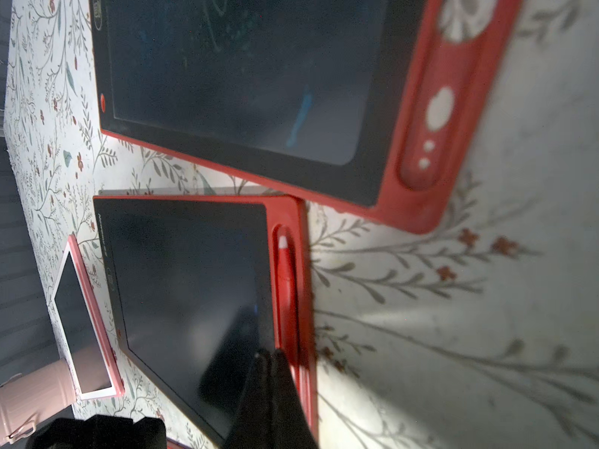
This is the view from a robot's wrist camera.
Identify whether the end effector should move up or down in the wrist image to point at the floral table cover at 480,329. up
To center the red stylus on the gripper's axis, what sideways and vertical motion is required (inches)? Positive means right and up. (+0.1, +1.3)
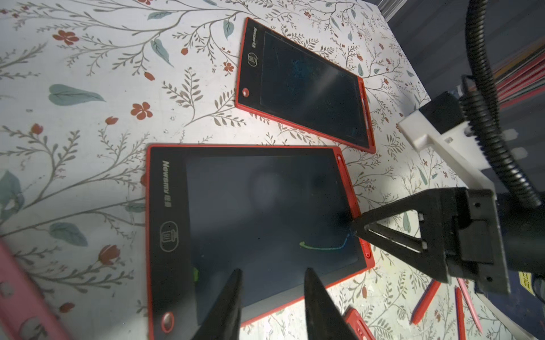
Identify whether the end effector should move up or down in the wrist image to point at the floral table cover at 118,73. up
To center the red tablet at 294,87 on the gripper's axis, what sideways and vertical motion is required (inches)? Count right and up as positive. (+1.2, +2.5)
